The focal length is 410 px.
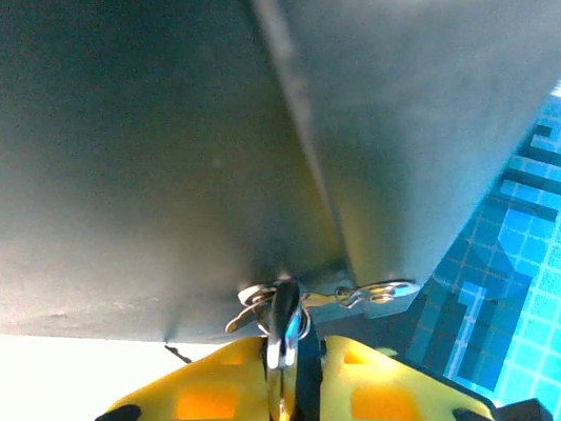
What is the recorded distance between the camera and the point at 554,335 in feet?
1.87

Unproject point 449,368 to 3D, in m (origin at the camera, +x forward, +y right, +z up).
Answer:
(0.598, 0.251, -0.235)

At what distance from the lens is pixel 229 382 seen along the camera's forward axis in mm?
70

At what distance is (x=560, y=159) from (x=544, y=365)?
30.8 cm

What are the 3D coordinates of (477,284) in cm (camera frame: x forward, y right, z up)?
(61.3, 29.9, -11.3)

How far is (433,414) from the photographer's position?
6.0 centimetres

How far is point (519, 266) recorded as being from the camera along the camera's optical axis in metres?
0.60

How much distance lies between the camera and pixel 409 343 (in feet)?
2.04

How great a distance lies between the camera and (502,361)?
581 mm

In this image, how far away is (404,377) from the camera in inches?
2.78

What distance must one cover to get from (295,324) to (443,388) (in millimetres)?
27

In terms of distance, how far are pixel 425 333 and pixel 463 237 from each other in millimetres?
160

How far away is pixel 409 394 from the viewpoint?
0.218 feet

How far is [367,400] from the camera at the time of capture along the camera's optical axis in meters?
0.07

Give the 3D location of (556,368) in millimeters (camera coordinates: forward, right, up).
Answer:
(559, 387, -222)
